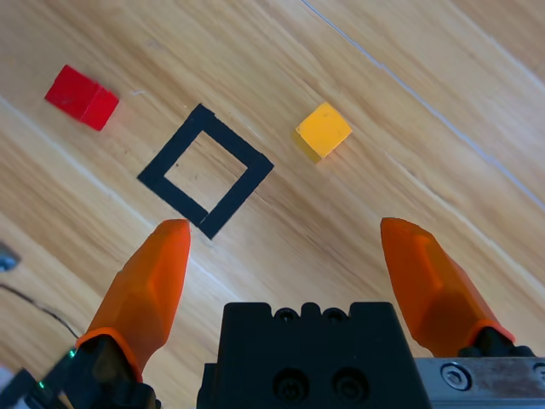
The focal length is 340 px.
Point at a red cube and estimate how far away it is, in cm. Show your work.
Location: (74, 93)
Edge pixels: (71, 115), (93, 81)
Size in pixels = √((93 - 71)² + (115 - 81)²) = 40 px
Physical size ≈ 3.7 cm
Depth = focal length · physical size / size in pixels = 340 · 3.7 / 40 = 31.4 cm
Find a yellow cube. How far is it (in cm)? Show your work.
Location: (324, 129)
Edge pixels: (303, 149), (340, 115)
Size in pixels = √((340 - 303)² + (149 - 115)²) = 50 px
Physical size ≈ 4.7 cm
Depth = focal length · physical size / size in pixels = 340 · 4.7 / 50 = 32.0 cm
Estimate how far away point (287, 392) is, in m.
0.068
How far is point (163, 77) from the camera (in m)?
0.349
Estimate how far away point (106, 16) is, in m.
0.347
